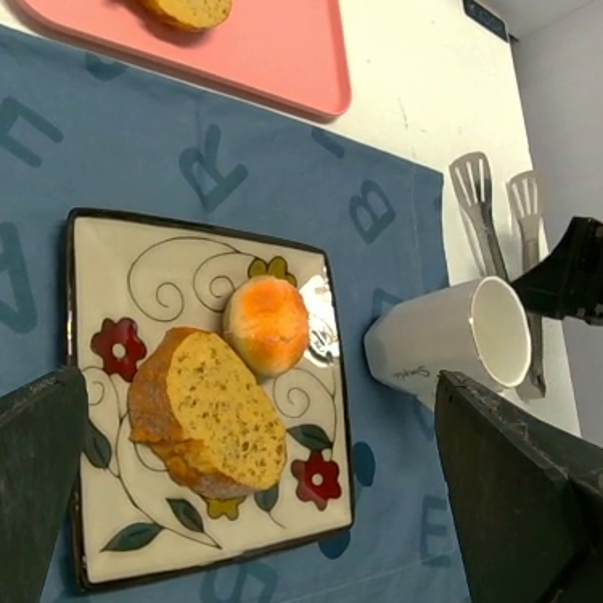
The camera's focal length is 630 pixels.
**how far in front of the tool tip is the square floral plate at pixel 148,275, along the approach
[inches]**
The square floral plate at pixel 148,275 is 7.3 inches ahead.

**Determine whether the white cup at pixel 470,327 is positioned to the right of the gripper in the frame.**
Yes

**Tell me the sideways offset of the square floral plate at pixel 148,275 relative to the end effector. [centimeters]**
My estimate is 7.8 centimeters left.

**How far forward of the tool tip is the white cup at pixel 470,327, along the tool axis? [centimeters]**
18.9 centimeters more.

